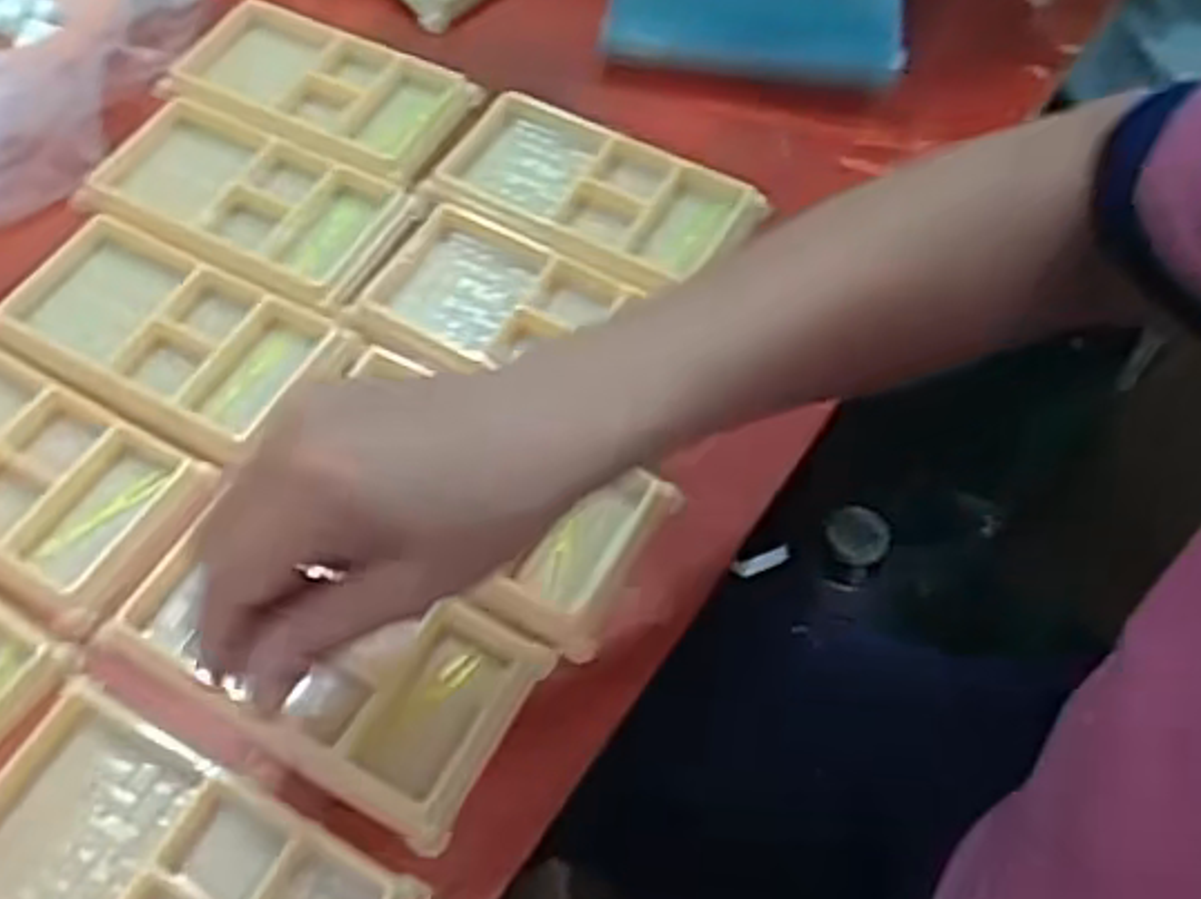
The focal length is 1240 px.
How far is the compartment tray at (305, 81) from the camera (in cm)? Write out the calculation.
Edge pixels: (195, 41), (452, 141)
Physical size ≈ 13.4 cm
Size in pixels = √((452 − 195)² + (141 − 41)²) = 276 px
Distance = focal length × physical size ÷ size in pixels = 1240 × 13.4 ÷ 276 = 60.2 cm
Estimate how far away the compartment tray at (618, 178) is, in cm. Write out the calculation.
Edge pixels: (458, 138), (729, 249)
Physical size ≈ 13.0 cm
Size in pixels = √((729 − 458)² + (249 − 138)²) = 293 px
Distance = focal length × physical size ÷ size in pixels = 1240 × 13.0 ÷ 293 = 55.0 cm
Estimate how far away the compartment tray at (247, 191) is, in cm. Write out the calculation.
Edge pixels: (119, 144), (386, 260)
Physical size ≈ 13.1 cm
Size in pixels = √((386 − 119)² + (260 − 144)²) = 291 px
Distance = focal length × physical size ÷ size in pixels = 1240 × 13.1 ÷ 291 = 55.8 cm
